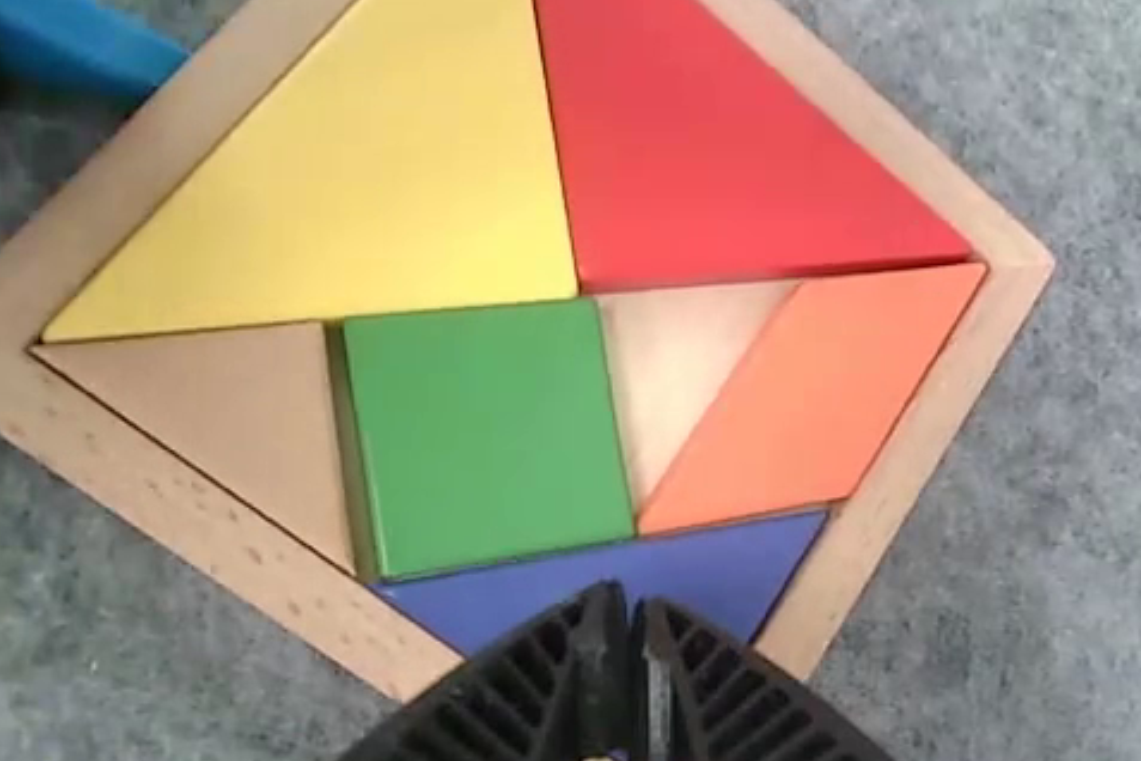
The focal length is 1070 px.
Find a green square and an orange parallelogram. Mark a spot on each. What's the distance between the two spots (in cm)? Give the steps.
Green square: at (486, 434), depth ≈ 15.1 cm
Orange parallelogram: at (809, 388), depth ≈ 17.0 cm
Difference in the image plane ≈ 4.8 cm
Depth difference = 17.0 - 15.1 = 1.9 cm
Total distance = sqrt(difference in the image plane^2 + depth difference^2) = sqrt(4.8^2 + 1.9^2) = 5.2 cm
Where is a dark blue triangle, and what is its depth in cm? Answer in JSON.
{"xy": [714, 570], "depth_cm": 16.1}
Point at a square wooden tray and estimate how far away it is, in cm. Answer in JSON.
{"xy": [166, 486], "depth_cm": 13.9}
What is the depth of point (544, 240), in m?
0.16
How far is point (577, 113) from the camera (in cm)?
16.2
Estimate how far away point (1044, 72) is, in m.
0.20
